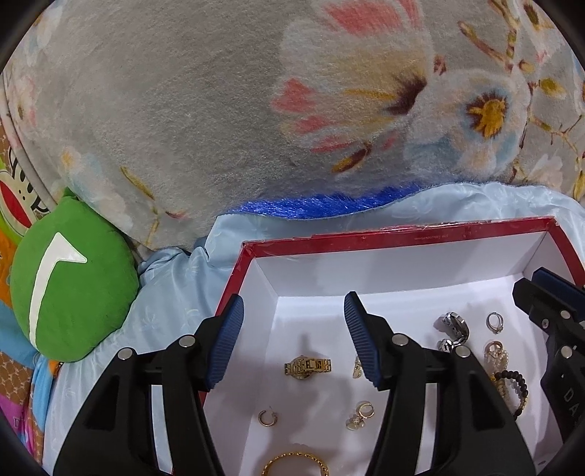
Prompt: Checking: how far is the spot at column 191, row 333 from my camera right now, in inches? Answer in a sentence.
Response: From where the picture was taken, the spot at column 191, row 333 is about 9.3 in away.

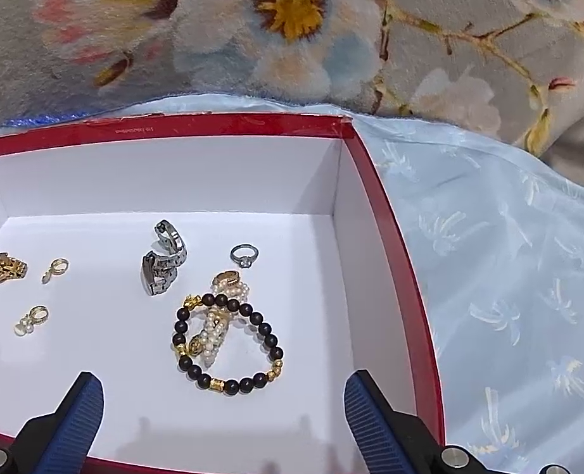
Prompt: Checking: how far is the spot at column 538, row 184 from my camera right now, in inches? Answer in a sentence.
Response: From where the picture was taken, the spot at column 538, row 184 is about 15.2 in away.

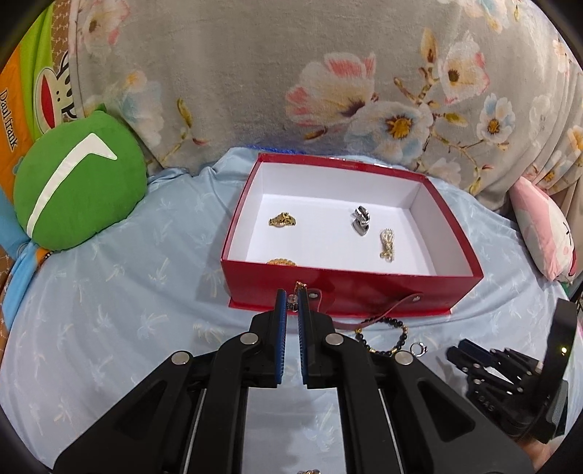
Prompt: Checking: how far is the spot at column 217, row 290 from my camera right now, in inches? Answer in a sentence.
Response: From where the picture was taken, the spot at column 217, row 290 is about 11.1 in away.

